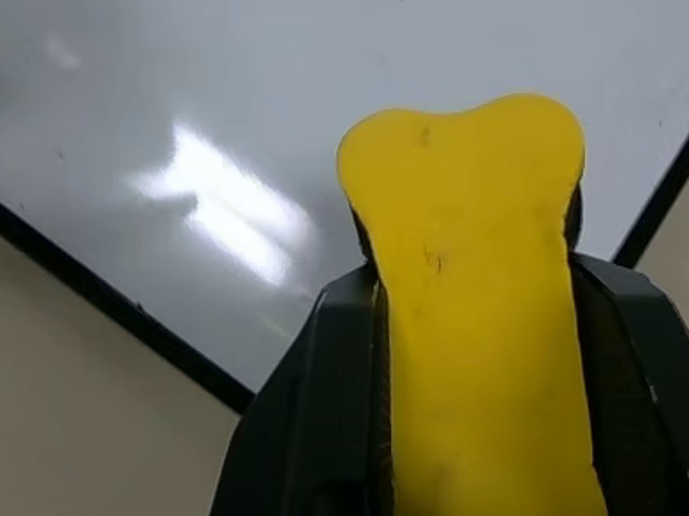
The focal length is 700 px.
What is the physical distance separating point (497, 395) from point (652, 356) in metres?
0.020

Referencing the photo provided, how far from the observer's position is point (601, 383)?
0.262ft

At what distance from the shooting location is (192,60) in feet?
0.487

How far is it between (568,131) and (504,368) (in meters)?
0.036

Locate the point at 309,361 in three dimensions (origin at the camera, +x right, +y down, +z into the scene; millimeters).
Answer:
(-4, 11, 75)

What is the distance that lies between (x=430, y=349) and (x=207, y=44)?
0.309 ft

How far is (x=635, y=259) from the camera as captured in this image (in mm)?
142

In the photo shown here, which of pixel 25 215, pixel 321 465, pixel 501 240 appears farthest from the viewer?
pixel 25 215

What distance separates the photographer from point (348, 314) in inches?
3.27

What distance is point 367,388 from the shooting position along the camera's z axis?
71mm

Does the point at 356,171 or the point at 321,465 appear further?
the point at 356,171

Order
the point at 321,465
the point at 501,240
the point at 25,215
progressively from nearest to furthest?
the point at 321,465, the point at 501,240, the point at 25,215

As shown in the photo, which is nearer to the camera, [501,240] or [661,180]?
[501,240]

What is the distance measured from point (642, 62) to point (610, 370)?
0.101 meters

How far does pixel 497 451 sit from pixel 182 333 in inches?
2.72

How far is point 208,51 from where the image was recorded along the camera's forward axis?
0.491 feet

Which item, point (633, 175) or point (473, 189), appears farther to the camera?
point (633, 175)

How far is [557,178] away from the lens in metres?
0.094

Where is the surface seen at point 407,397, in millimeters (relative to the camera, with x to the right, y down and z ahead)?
(8, 17, 85)

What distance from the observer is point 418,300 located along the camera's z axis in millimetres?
90

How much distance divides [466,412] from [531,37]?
0.334ft

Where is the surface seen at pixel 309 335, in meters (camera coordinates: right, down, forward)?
(-0.004, 0.009, 0.081)

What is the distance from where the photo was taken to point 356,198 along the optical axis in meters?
0.098
